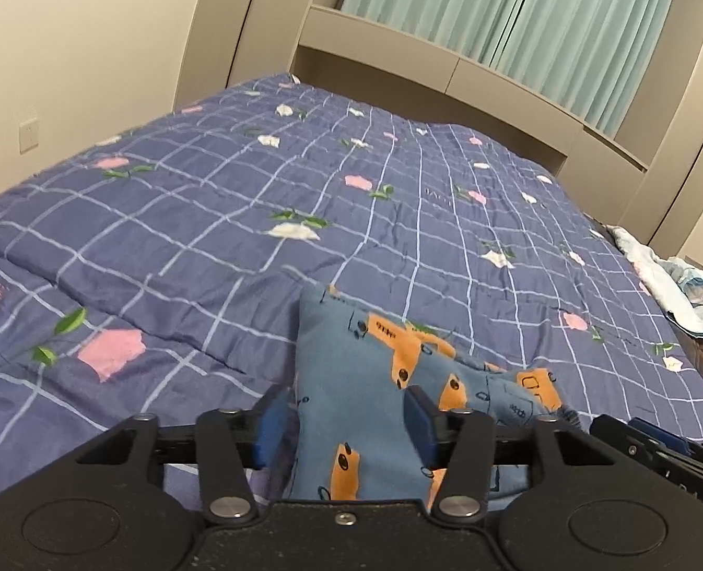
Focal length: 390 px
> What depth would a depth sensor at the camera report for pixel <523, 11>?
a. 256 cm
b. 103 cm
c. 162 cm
c. 162 cm
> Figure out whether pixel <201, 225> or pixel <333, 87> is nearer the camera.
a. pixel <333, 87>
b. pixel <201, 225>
b. pixel <201, 225>
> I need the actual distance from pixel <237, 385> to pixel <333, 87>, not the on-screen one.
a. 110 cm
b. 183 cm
b. 183 cm
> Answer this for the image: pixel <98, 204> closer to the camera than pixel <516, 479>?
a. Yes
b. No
b. No
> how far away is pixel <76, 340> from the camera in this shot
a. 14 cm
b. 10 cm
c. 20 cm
c. 20 cm
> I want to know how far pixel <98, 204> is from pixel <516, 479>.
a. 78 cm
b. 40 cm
b. 40 cm
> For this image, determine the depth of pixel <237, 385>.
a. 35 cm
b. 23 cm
b. 23 cm
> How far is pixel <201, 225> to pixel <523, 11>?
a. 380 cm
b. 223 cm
b. 223 cm
